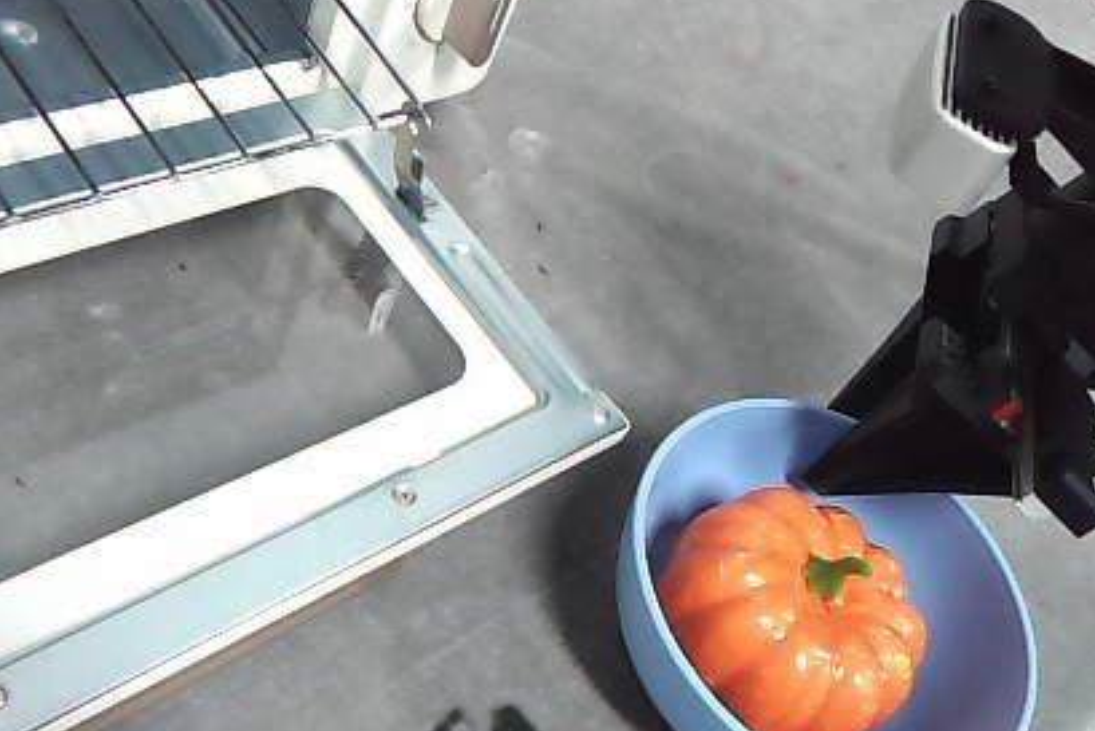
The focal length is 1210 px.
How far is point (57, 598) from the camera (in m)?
0.30
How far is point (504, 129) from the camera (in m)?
0.52
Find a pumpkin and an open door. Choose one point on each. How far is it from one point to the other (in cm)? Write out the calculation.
Pumpkin: pixel (788, 617), depth ~ 35.4 cm
Open door: pixel (148, 402), depth ~ 38.6 cm
Offset across the image ~ 20.5 cm
Depth offset = 38.6 - 35.4 = 3.2 cm
Distance = sqrt(offset across the image**2 + depth offset**2) = sqrt(20.5**2 + 3.2**2) = 20.7 cm
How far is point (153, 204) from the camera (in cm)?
40.2
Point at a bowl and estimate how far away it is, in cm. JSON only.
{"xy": [975, 697], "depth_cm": 38.5}
